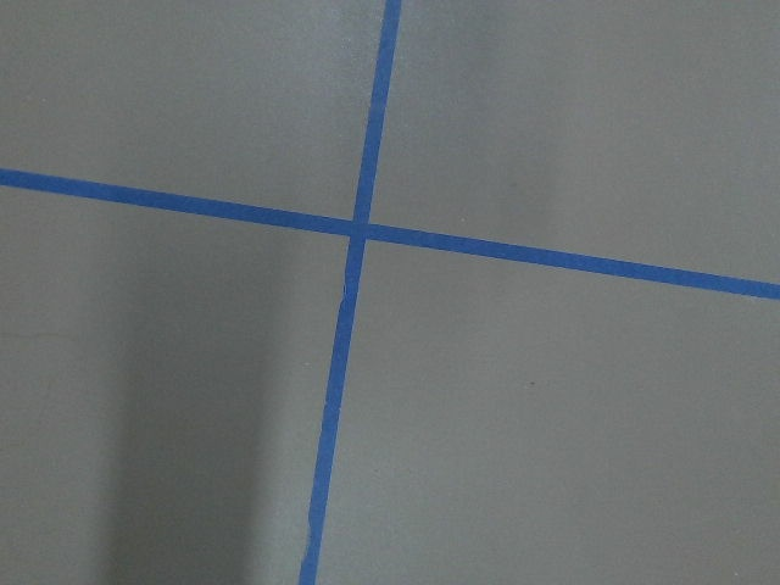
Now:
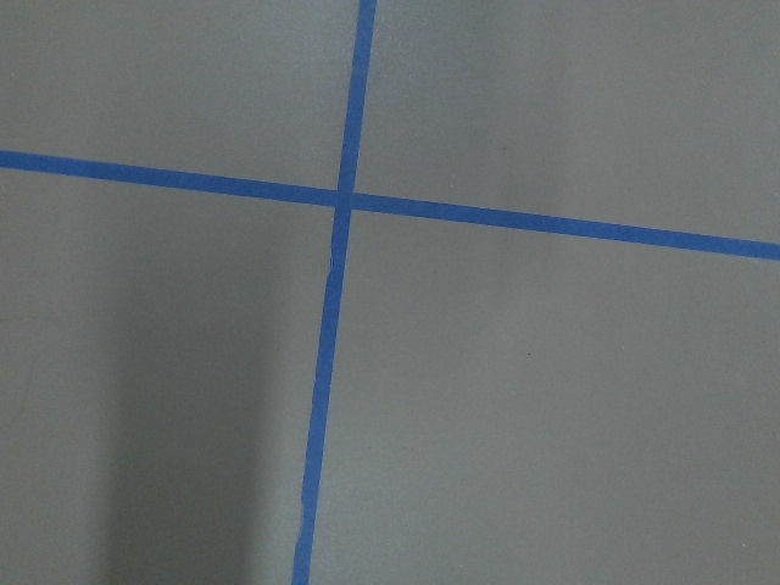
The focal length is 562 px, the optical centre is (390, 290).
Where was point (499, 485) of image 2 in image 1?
[499, 508]
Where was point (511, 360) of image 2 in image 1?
[514, 388]
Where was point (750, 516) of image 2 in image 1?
[736, 542]
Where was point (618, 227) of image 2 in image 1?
[618, 263]
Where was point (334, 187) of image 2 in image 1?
[350, 217]
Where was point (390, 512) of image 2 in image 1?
[394, 532]
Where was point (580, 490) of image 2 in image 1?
[577, 514]
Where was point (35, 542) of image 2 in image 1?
[47, 556]
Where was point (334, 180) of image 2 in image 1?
[350, 211]
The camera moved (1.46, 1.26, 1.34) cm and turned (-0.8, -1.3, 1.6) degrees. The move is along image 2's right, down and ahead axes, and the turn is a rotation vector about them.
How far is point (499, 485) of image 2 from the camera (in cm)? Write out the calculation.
Same point in image 1: (499, 508)
Lens distortion: small
Corrected for the turn = (499, 508) rotated by (0.8, 1.3, -1.6) degrees = (518, 497)
Parallax in x = 518 - 499 = 19 px
Pixels from centre = 518 - 390 = 128 px
Depth = (focal length * move right - pixels from centre * move ahead) / parallax = (562 * 1.46 - 128 * 1.34) / 19 = (820.52 - 171.52) / 19 = 649 / 19 = 34.2 cm
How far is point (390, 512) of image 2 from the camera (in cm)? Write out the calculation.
Same point in image 1: (394, 532)
Lens distortion: small
Corrected for the turn = (394, 532) rotated by (0.8, 1.3, -1.6) degrees = (413, 523)
Parallax in x = 413 - 390 = 23 px
Pixels from centre = 413 - 390 = 23 px
Depth = (focal length * move right - pixels from centre * move ahead) / parallax = (562 * 1.46 - 23 * 1.34) / 23 = (820.52 - 30.82) / 23 = 789.7 / 23 = 34.3 cm
